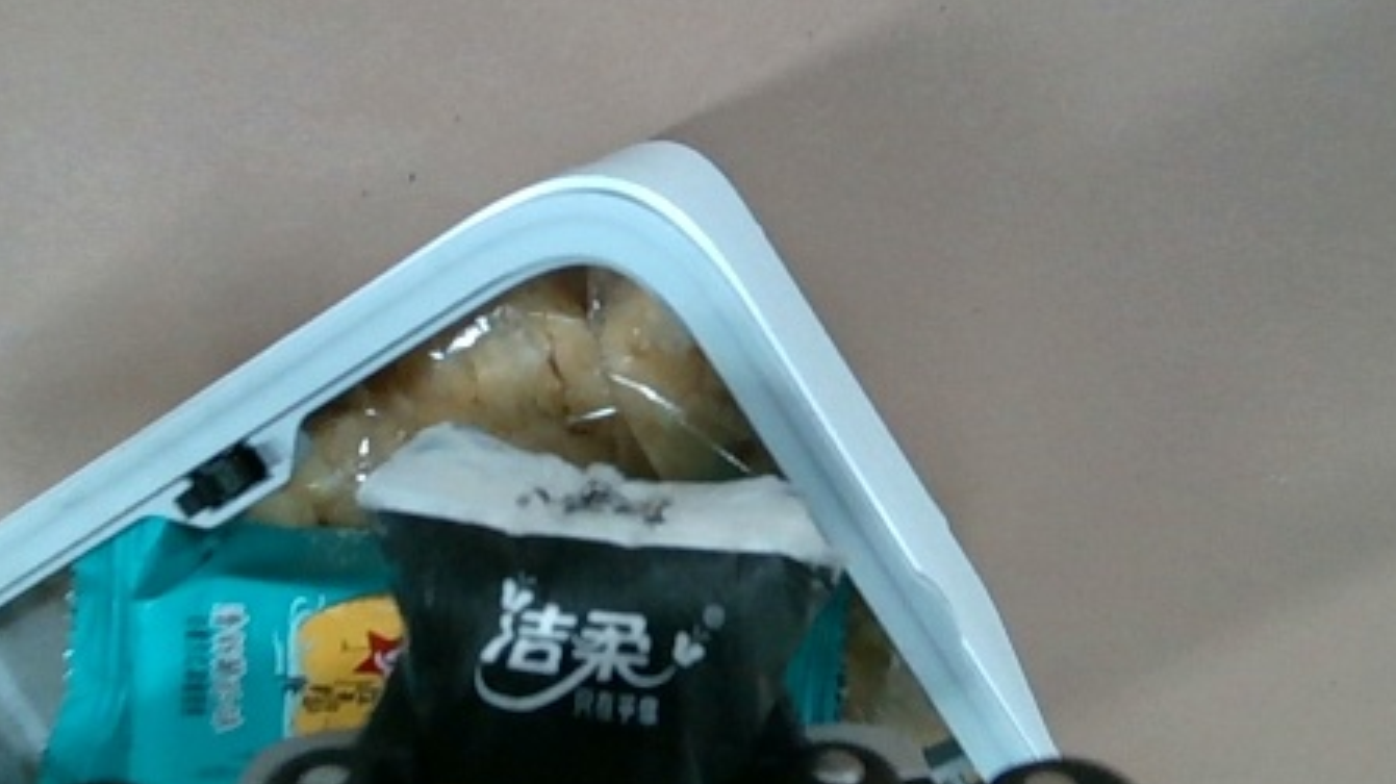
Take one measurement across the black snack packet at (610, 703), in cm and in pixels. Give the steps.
Real span ~ 3.8 cm
Endpoints: (398, 698), (782, 708)
Span in pixels = sqrt((782 - 398)**2 + (708 - 698)**2) = 384 px
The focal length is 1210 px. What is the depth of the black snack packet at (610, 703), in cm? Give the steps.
Depth = focal length * real span / span in pixels = 1210 * 3.8 / 384 = 12.0 cm
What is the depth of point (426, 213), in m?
0.27
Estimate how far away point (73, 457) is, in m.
0.29
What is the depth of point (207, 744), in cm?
16.2
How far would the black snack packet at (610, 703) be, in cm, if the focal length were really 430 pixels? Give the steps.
Depth = focal length * real span / span in pixels = 430 * 3.8 / 384 = 4.3 cm
